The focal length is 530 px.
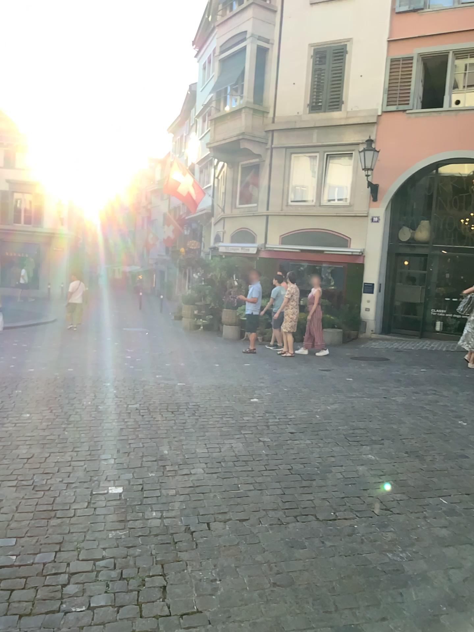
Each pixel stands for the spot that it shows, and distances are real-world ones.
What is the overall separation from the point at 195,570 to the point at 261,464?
5.11 ft

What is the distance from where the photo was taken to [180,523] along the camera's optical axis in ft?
9.77

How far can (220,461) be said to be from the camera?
4.02 m

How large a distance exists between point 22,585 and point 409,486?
2.52 meters

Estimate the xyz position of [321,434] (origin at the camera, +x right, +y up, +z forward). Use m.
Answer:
(0.77, -1.14, 4.81)

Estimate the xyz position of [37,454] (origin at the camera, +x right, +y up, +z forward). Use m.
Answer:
(-1.51, -1.10, 4.02)

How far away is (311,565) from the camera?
2559 mm

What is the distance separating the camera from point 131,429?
4.70 m

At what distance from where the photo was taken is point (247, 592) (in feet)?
7.60

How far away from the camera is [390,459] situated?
4.23m

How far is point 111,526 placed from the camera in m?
2.92

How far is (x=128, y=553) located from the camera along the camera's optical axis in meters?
2.64

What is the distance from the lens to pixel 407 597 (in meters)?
2.31

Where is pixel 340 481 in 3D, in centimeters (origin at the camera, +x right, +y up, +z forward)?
(73, -121, 371)

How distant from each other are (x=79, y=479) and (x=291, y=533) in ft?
5.01
